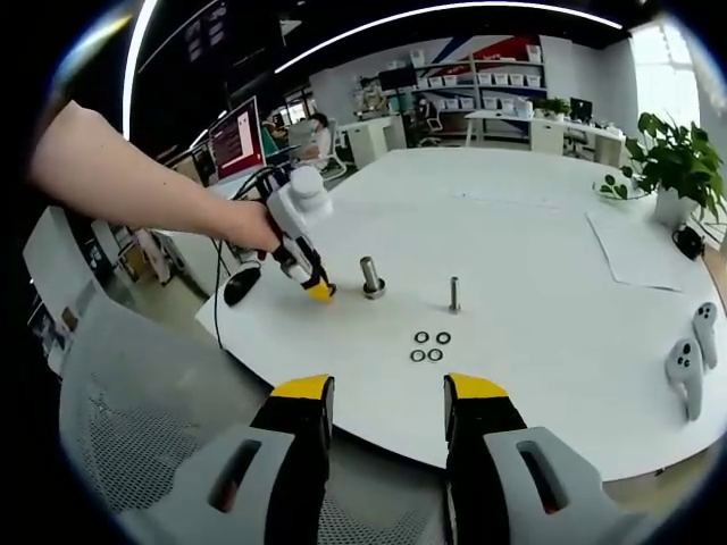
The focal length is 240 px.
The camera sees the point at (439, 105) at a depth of 4365 millimetres.
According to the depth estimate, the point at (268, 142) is 1679 millimetres from the camera.
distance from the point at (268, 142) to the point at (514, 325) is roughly 2149 millimetres
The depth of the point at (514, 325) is 278 millimetres.
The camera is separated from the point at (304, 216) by 277 millimetres.
